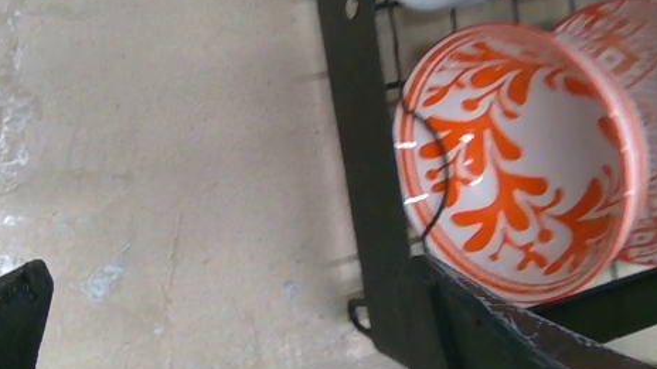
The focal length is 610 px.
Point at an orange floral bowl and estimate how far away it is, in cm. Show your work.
Pixel: (517, 122)
Edges: (403, 89), (627, 230)
Apparent span = sqrt((627 - 403)**2 + (230 - 89)**2) = 265 px
True span ~ 11.2 cm
Distance from the camera = focal length * true span / apparent span = 610 * 11.2 / 265 = 25.8 cm
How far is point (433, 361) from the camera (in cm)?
13.7
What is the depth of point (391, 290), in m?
0.255
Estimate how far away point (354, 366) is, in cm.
30.3
